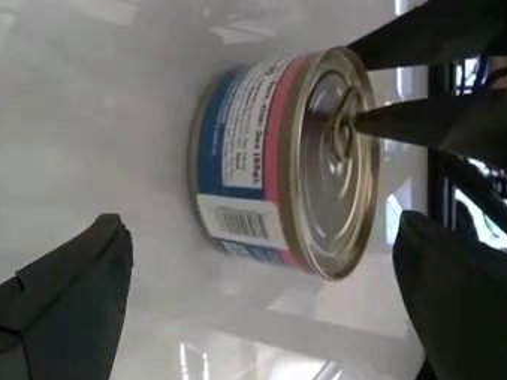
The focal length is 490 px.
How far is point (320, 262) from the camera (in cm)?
16.0
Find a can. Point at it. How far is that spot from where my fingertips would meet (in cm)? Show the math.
Where the fingertips would meet: at (261, 239), depth ≈ 11.0 cm
Can: at (283, 166), depth ≈ 14.9 cm
Ahead = object depth - fingertip depth = 14.9 - 11.0 = 3.9 cm
Right of the fingertips ≈ 1.0 cm
Down from the fingertips ≈ -1.5 cm
Distance = √(ahead² + right² + down²) = √(3.9² + 1.0² + (-1.5)²) = 4.3 cm
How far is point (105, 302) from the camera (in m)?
0.09
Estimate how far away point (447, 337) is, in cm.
8.4
